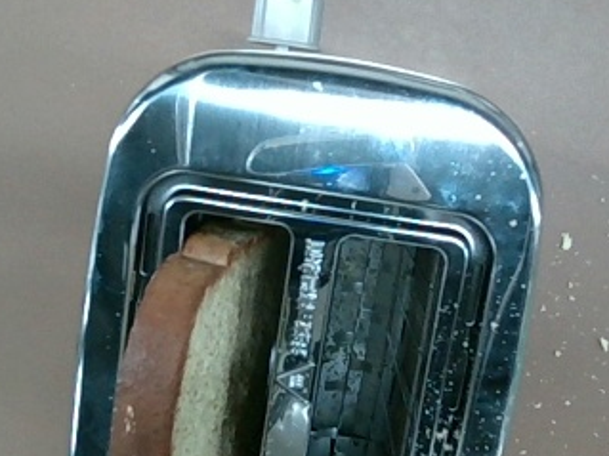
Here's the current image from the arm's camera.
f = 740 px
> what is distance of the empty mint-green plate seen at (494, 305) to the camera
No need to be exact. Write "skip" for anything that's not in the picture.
skip
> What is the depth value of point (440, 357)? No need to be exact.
250 mm.
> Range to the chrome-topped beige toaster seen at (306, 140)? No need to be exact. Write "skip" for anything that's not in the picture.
238 mm.
